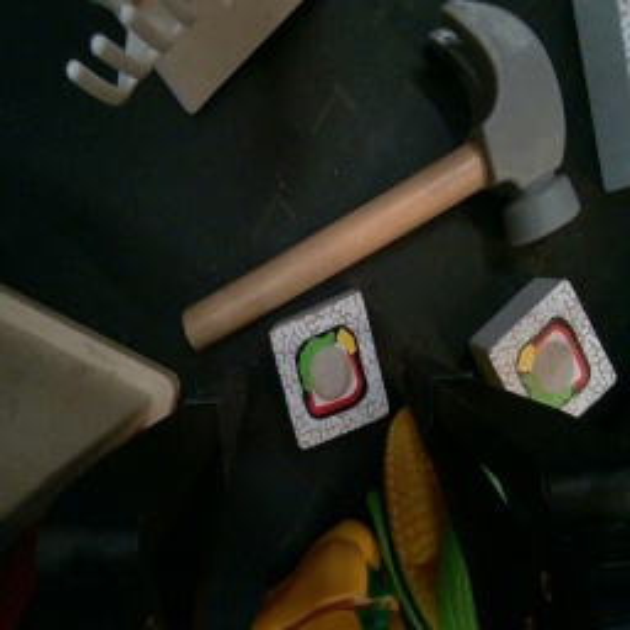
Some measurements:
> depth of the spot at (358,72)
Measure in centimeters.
Around 16.9 centimetres
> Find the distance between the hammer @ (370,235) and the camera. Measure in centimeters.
Around 16.0 centimetres
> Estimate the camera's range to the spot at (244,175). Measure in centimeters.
Around 17.3 centimetres
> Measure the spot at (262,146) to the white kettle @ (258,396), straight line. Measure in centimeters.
No white kettle in this image
